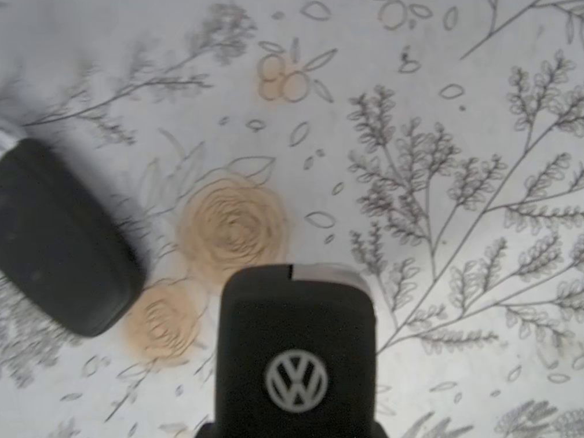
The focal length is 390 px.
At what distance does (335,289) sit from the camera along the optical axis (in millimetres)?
78

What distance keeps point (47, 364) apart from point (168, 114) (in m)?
0.102

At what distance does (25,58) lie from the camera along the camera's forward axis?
0.448 ft

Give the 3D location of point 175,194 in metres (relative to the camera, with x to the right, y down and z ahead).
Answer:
(-0.041, -0.008, 0.137)

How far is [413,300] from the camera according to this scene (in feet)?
0.440

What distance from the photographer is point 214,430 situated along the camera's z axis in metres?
0.085

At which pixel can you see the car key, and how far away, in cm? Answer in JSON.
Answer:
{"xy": [295, 384], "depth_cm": 7.8}

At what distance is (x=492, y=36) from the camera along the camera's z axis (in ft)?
0.402

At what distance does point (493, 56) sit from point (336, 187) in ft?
0.203

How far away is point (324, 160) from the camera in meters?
0.131

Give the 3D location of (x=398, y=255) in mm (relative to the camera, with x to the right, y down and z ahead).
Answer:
(36, 12, 133)

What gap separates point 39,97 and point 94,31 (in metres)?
0.029

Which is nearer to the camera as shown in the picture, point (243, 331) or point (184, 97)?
point (243, 331)

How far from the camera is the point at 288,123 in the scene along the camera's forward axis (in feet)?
0.430

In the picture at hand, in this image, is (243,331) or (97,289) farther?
(97,289)

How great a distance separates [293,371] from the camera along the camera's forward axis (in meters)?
0.078

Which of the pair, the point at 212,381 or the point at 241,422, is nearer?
the point at 241,422

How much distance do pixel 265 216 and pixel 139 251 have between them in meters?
0.048
